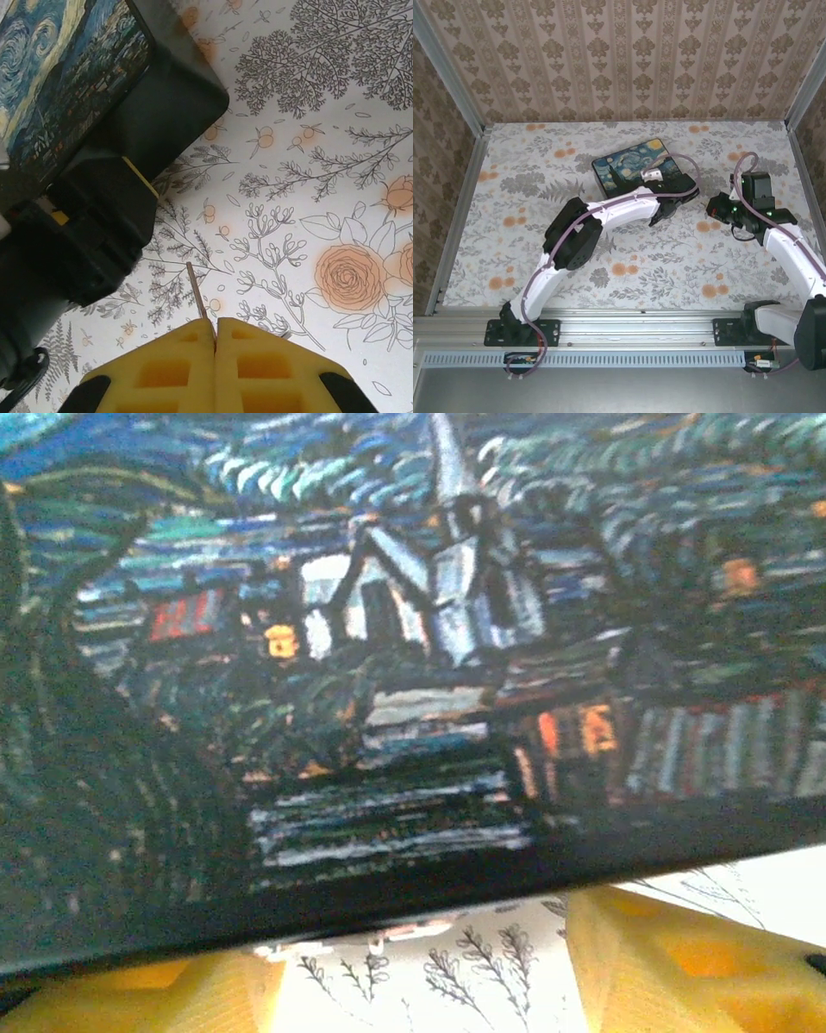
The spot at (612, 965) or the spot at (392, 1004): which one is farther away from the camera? The spot at (392, 1004)
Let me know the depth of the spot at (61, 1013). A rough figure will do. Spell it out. Six centimetres
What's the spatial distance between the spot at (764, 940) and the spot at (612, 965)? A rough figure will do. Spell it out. Two centimetres
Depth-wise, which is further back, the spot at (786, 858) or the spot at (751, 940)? The spot at (786, 858)
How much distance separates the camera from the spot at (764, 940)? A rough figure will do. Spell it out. Seven centimetres
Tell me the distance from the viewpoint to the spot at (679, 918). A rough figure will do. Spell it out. Seven centimetres
